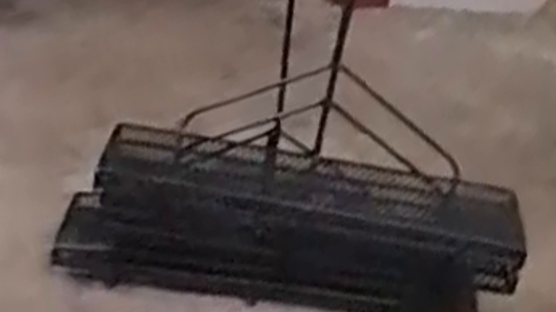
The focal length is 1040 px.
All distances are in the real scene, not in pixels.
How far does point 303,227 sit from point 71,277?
1.208ft

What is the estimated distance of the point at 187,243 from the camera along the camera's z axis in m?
1.585

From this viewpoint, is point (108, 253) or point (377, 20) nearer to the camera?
point (108, 253)

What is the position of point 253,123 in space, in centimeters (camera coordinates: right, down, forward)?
(-3.7, -5.0, 157.3)

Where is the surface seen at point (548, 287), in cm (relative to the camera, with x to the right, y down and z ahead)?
(44.0, 21.3, 171.5)

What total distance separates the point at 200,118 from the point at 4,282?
407mm

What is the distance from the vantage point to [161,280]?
1.603 meters

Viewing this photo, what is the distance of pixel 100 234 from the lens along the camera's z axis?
1603 millimetres

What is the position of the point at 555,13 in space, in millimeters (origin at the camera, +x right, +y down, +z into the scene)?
(663, -342, 2495)

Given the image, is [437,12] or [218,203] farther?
[437,12]

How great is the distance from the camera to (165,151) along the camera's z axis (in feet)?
5.170

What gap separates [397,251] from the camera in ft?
5.050

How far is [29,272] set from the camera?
1.631 m

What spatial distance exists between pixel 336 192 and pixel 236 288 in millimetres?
216

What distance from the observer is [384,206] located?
158.2 cm

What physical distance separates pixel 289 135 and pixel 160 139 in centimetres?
19.5

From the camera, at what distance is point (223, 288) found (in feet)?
5.239

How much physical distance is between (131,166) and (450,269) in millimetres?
497

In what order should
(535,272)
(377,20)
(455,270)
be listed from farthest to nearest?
(377,20) → (535,272) → (455,270)

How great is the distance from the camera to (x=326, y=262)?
1.569m

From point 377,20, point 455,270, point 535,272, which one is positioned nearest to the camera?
point 455,270

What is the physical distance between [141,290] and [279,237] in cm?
23.2

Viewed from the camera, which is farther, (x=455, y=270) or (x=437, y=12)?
(x=437, y=12)
